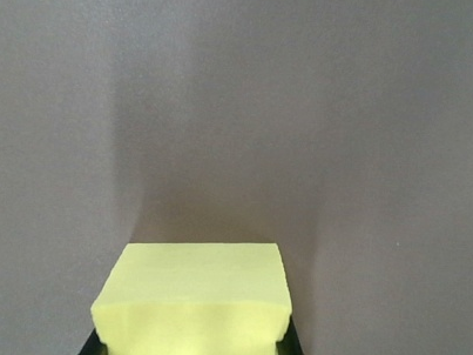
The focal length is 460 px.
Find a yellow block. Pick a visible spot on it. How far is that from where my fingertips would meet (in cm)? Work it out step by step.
Where the fingertips would meet: pixel (195, 335), depth ≈ 16.4 cm
Yellow block: pixel (190, 317), depth ≈ 13.0 cm
Ahead = object depth − fingertip depth = 13.0 − 16.4 = -3.4 cm
Right of the fingertips ≈ 0.1 cm
Down from the fingertips ≈ -1.7 cm
Distance = √(ahead² + right² + down²) = √((-3.4)² + 0.1² + (-1.7)²) = 3.8 cm
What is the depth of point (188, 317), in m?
0.130
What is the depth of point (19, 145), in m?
0.184
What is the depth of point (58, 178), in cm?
18.5
